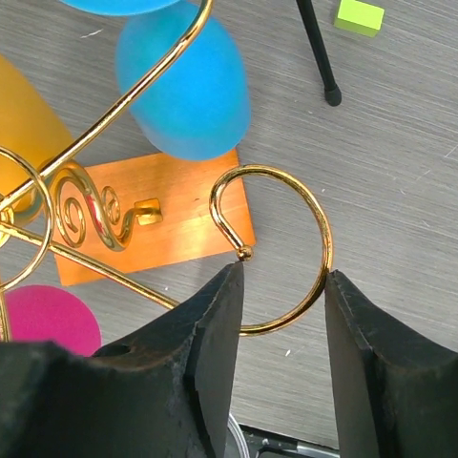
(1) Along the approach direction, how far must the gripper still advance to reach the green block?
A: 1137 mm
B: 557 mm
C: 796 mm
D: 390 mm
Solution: D
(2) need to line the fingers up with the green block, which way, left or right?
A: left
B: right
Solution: B
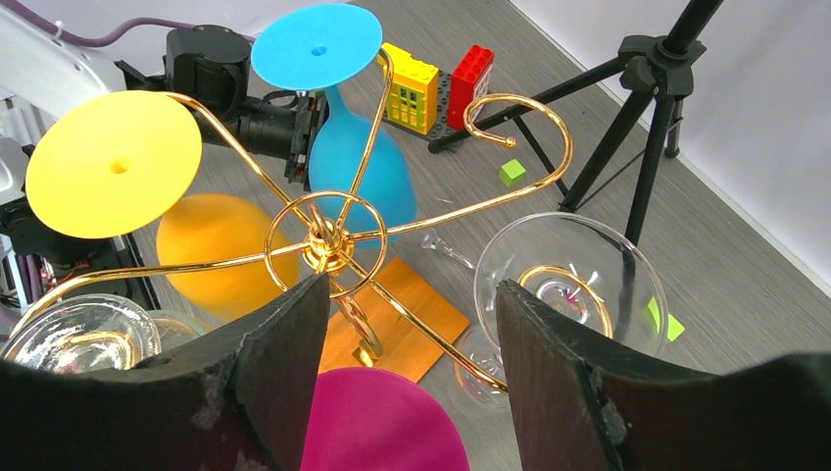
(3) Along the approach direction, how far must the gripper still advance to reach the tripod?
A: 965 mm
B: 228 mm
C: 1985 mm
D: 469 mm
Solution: B
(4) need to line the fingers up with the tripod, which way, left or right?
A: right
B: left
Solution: A
